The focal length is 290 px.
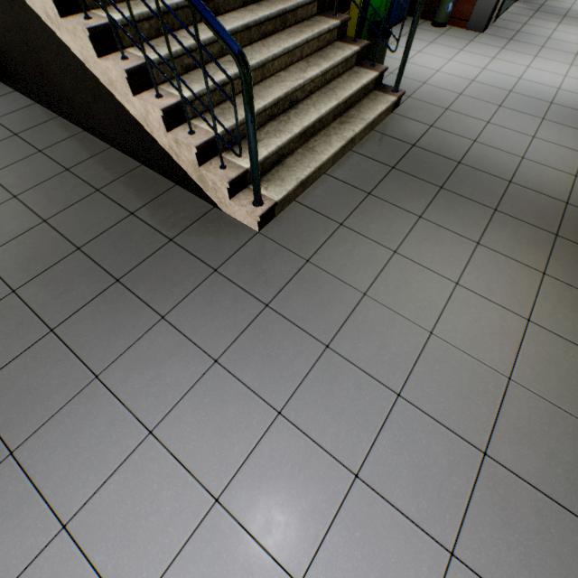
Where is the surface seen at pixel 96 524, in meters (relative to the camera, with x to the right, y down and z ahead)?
(-0.91, 1.11, 1.36)

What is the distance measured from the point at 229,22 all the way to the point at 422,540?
3.96 m

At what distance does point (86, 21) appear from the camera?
2.05 metres

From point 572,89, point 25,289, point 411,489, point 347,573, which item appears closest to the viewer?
point 347,573

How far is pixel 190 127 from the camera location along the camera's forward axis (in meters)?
2.19

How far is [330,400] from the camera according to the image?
1.68 m

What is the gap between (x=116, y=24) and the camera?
6.33ft

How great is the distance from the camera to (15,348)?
72.0 inches

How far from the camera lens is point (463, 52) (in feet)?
14.9

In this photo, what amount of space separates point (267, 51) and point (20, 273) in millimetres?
2804

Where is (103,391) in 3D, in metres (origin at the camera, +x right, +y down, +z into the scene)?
(-1.09, 0.60, 1.69)

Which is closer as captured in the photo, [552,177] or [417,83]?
[552,177]

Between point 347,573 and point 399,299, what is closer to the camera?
point 347,573

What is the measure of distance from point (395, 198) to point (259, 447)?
7.58 ft

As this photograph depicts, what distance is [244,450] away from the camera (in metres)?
1.54

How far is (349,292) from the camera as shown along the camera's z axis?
2.09m

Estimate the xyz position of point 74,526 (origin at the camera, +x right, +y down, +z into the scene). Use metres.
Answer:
(-1.01, 1.12, 1.36)

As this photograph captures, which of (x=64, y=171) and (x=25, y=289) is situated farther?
(x=64, y=171)

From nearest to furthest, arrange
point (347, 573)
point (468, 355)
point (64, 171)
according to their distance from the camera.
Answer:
point (347, 573) → point (468, 355) → point (64, 171)

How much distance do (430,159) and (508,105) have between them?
1.75 m

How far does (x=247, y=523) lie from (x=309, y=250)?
5.68 ft

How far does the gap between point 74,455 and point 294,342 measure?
52.2 inches

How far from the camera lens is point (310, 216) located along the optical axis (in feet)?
8.24
